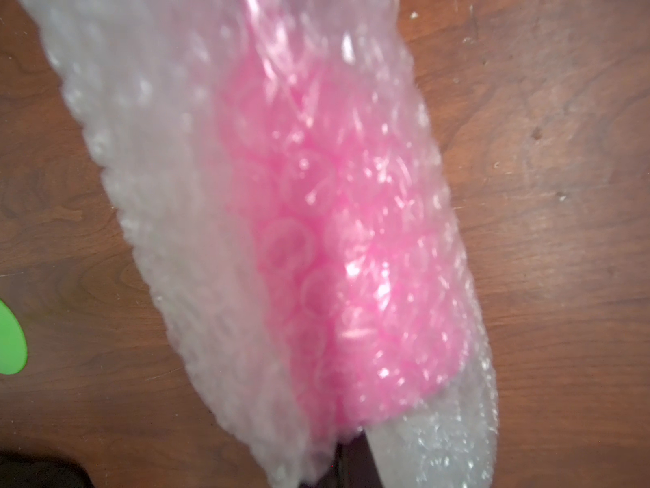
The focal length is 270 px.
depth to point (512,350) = 13cm
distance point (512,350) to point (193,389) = 20cm
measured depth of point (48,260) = 21cm
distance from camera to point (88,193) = 19cm
